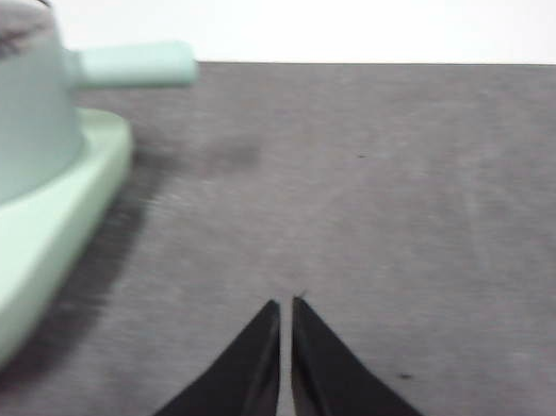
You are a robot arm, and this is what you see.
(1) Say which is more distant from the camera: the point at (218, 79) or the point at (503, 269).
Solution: point at (218, 79)
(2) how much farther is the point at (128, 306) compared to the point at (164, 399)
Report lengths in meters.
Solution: 0.052
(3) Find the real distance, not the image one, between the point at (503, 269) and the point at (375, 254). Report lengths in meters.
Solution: 0.084
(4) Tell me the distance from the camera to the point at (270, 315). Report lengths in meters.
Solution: 0.112
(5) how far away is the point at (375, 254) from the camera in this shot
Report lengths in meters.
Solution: 0.335
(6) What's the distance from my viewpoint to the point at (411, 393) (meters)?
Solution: 0.245
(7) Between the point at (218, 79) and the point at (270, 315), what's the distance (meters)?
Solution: 0.564
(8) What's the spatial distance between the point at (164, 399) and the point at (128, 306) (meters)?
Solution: 0.071
